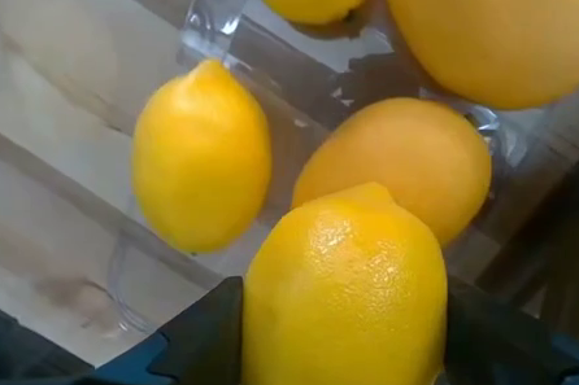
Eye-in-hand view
Query: Would the yellow lemon at (203, 140) make it through a 3.4 in-wide passage? (yes/no)
Result: Yes.
Query: Work out how far the yellow lemon at (203, 140) is from the camera's viewpoint. Answer in inches.
Result: 6 in.
